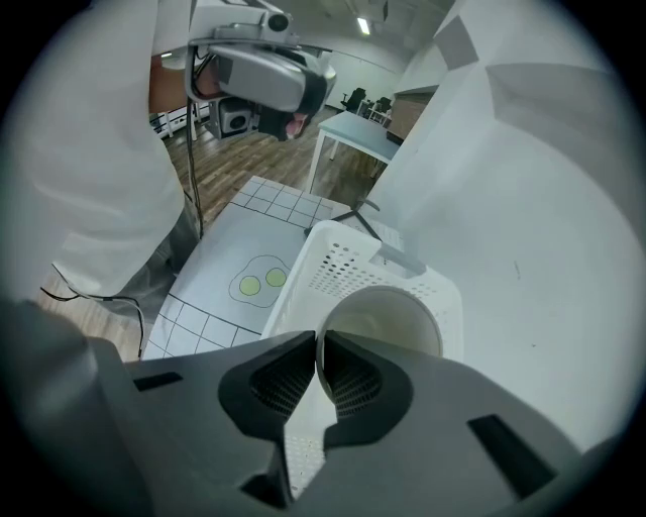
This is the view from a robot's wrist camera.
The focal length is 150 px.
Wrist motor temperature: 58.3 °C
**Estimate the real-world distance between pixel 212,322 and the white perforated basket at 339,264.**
28.7 cm

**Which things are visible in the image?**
Visible are a gripper, a pale cylindrical container, a white basket, a patterned white surface, cables, a table, dark chairs, a person in white clothing and a grey and white device.

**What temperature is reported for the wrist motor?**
The reported wrist motor temperature is 58.3 °C.

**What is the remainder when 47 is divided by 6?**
The remainder is 5.

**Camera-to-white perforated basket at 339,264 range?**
23.3 cm

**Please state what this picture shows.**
The picture shows a gripper's dark fingers at the rim of a pale, round, open container in a white perforated basket, with a person and another device nearby.

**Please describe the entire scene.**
A gripper is positioned over a white perforated basket holding a pale, round container, beside a white surface with a grid pattern and a drawing with two green circles. A person in white clothing stands on the left near a grey and white device with cables. Behind them is a room with a wood-look floor, a light-coloured table and dark chairs.

